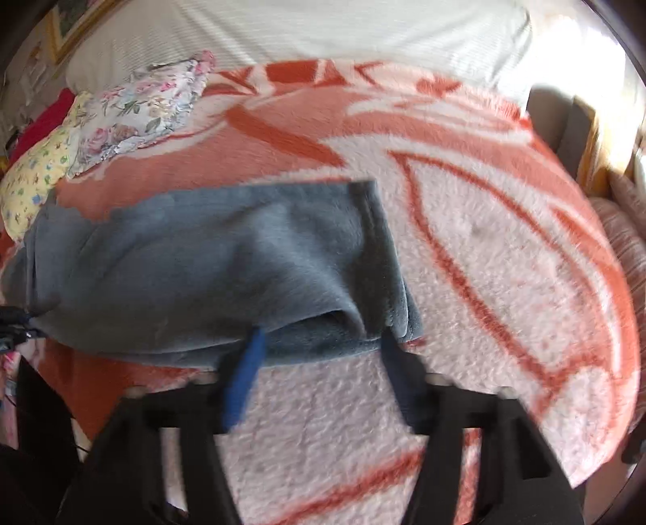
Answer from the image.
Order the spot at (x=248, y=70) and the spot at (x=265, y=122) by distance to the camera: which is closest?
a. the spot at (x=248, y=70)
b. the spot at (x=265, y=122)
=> b
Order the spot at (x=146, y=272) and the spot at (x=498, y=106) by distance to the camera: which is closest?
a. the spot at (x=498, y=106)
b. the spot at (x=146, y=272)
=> b
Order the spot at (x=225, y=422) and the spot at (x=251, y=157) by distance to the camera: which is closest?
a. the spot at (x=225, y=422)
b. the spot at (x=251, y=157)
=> a
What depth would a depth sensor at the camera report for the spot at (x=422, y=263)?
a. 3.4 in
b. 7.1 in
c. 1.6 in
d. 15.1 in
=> b
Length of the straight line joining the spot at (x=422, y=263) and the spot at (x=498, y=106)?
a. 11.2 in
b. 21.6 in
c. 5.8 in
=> b
